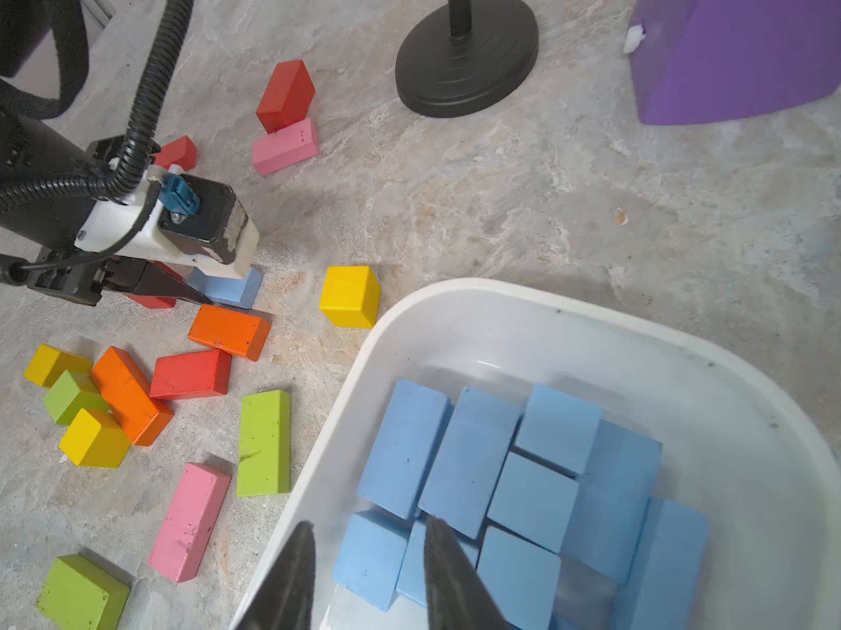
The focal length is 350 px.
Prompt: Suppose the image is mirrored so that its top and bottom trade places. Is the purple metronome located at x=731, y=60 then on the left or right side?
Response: right

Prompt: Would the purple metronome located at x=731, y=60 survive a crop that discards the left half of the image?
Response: yes

